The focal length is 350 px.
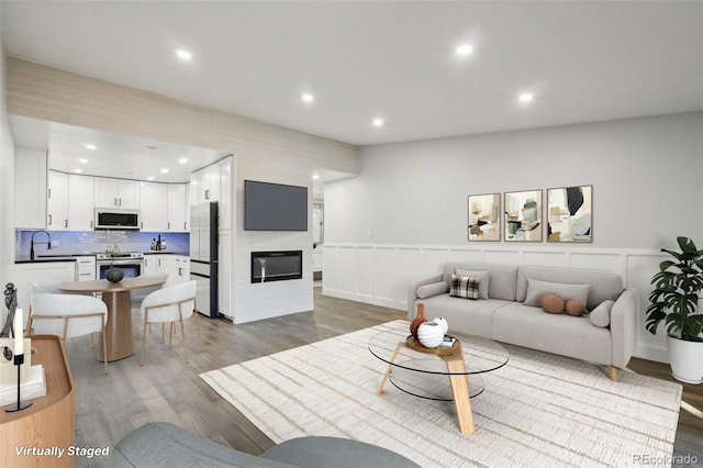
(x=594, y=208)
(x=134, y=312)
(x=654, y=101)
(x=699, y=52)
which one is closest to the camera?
(x=699, y=52)

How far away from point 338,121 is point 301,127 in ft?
2.27

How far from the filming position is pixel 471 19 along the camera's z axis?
2.35 metres

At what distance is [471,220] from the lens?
505 centimetres

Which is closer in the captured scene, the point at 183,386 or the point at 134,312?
the point at 183,386

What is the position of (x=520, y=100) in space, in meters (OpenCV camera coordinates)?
(1.80, -1.43, 3.69)

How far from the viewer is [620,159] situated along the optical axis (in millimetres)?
3979

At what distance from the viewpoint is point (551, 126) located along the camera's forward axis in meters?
4.43

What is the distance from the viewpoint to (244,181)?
4781 mm

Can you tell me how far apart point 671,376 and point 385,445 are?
9.80ft

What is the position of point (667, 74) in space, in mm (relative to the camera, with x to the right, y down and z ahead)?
(2682, -1357, 2934)

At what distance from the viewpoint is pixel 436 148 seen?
5.43 metres

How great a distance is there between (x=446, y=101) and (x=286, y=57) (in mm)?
1835

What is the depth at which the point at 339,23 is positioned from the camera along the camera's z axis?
246cm

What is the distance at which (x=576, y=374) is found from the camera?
320cm

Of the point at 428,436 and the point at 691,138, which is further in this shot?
the point at 691,138

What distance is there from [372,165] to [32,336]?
5202mm

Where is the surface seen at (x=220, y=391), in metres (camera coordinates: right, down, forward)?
(-1.06, 1.27, 2.79)

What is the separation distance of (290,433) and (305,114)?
365cm

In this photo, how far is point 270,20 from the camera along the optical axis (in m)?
2.45

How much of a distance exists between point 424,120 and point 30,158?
17.3 feet

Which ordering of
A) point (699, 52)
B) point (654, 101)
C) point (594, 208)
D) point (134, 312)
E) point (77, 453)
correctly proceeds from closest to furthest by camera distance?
point (77, 453), point (699, 52), point (654, 101), point (594, 208), point (134, 312)

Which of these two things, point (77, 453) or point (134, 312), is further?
point (134, 312)
